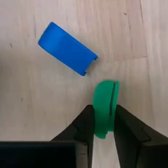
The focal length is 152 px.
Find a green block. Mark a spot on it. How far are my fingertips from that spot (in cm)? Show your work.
Where the fingertips would meet: at (102, 112), depth ≈ 11.0 cm
Green block: at (104, 108), depth ≈ 9.7 cm
Ahead = object depth - fingertip depth = 9.7 - 11.0 = -1.3 cm
Right of the fingertips ≈ 0.0 cm
Down from the fingertips ≈ -0.4 cm
Distance = √(ahead² + right² + down²) = √((-1.3)² + 0.0² + (-0.4)²) = 1.4 cm
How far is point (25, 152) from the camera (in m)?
0.04
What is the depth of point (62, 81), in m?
0.12
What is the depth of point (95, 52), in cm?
11.5
